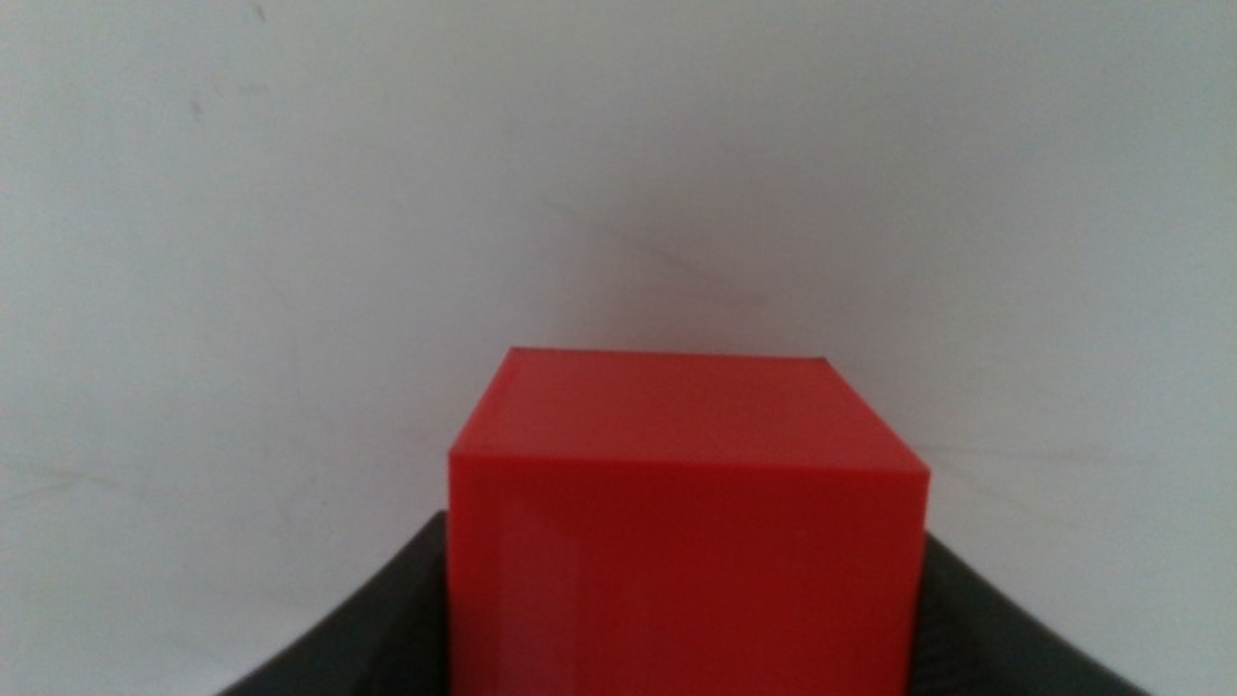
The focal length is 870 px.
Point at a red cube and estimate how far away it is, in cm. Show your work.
Location: (681, 521)
Edges: (449, 522), (922, 522)
Apparent span = 922 - 449 = 473 px
True span ≈ 5.5 cm
Distance = focal length * true span / apparent span = 870 * 5.5 / 473 = 10.1 cm
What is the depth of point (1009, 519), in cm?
16.3
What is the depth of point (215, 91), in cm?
15.0
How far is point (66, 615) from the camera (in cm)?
18.3
